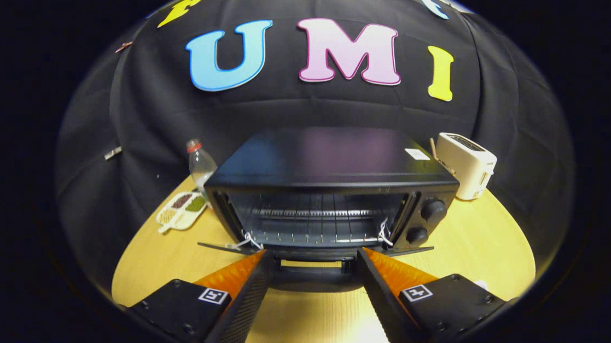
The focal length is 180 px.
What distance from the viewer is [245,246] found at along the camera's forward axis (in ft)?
0.916

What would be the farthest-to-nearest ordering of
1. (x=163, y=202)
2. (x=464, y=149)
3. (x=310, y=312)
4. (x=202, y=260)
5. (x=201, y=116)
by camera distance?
(x=201, y=116) → (x=163, y=202) → (x=464, y=149) → (x=202, y=260) → (x=310, y=312)

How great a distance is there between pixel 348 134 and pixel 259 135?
18.0 cm

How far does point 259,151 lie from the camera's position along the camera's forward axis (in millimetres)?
283

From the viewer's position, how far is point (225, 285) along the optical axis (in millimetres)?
78

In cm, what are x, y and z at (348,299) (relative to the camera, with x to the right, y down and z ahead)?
(6.3, 22.6, 20.1)

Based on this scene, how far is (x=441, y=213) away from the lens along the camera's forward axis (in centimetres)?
18.6

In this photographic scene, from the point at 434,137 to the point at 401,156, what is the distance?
599 millimetres

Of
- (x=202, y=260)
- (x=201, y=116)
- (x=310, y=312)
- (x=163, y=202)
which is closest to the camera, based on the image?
(x=310, y=312)

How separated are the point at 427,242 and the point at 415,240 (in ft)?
0.334

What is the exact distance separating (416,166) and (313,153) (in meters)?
0.149

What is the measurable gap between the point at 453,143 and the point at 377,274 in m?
0.543

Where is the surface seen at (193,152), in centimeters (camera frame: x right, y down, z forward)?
(-22.6, -4.7, 30.9)

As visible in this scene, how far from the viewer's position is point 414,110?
57.8 cm

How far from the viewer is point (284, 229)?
31.9cm

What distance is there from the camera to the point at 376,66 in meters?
0.496

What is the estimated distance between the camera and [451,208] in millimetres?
349

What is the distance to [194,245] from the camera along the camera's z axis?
1.061 ft

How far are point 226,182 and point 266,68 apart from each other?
512mm

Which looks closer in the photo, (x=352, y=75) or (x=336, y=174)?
(x=336, y=174)

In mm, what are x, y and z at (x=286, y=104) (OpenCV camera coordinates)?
(-66, -266, 574)

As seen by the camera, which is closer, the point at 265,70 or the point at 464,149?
the point at 464,149

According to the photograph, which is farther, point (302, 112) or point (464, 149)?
point (302, 112)
